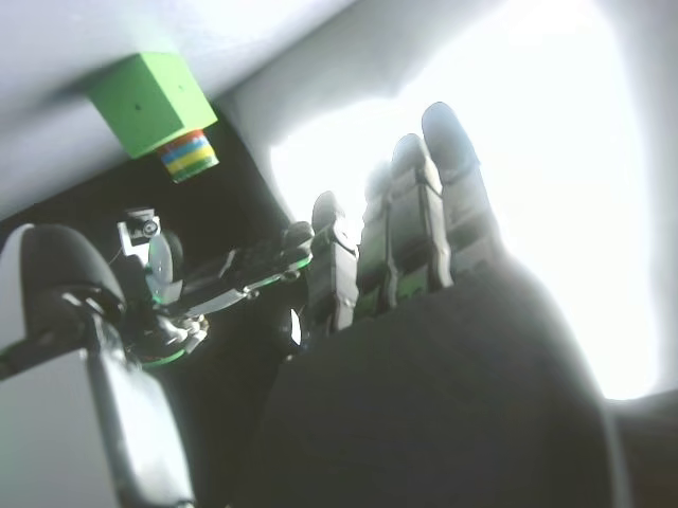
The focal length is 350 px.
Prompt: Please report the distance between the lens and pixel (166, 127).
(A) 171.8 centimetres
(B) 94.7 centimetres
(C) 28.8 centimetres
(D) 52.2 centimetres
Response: (C) 28.8 centimetres

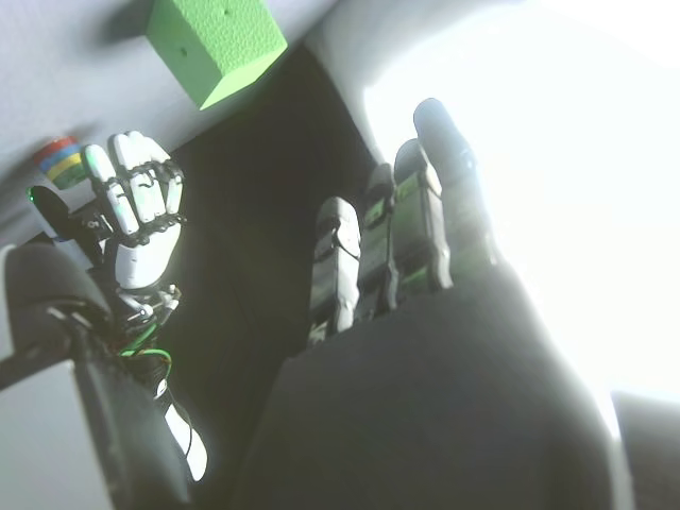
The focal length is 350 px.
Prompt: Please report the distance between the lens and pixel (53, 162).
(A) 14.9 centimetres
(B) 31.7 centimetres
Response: (B) 31.7 centimetres

